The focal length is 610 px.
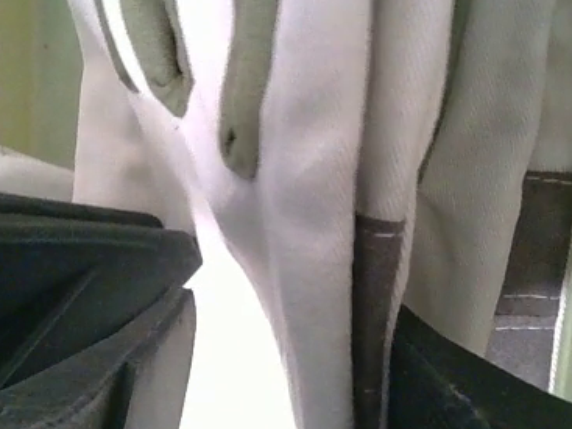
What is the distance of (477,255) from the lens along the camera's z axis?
0.438 feet

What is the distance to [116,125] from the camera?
0.597ft

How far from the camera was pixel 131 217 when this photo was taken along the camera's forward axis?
17.3 centimetres

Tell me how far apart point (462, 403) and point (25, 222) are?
0.10m

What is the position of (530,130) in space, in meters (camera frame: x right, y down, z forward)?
(0.051, -0.017, 0.126)

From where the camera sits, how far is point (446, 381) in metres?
0.09

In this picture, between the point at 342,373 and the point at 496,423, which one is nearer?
the point at 496,423

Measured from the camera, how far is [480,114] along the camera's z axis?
125 mm

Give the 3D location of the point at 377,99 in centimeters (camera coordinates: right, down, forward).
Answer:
(1.4, -1.8, 9.4)

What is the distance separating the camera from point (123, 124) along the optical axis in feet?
0.59

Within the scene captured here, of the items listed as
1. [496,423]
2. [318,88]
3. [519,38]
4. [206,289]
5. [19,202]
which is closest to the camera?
[496,423]

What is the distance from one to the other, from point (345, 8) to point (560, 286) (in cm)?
10.4

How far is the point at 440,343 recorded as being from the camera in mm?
104

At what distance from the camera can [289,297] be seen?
3.90 inches

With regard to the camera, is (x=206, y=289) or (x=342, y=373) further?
(x=206, y=289)

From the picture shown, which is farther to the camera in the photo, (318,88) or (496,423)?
(318,88)

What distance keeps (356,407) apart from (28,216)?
9.5cm

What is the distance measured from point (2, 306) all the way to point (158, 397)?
5.1 cm

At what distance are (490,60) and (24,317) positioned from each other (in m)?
0.12

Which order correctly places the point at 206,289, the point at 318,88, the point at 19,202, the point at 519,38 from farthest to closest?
1. the point at 206,289
2. the point at 19,202
3. the point at 519,38
4. the point at 318,88

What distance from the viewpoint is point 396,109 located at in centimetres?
9.4

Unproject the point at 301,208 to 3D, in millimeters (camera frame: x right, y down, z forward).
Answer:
(2, -1, 93)

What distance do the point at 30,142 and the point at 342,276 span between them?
17.2 cm
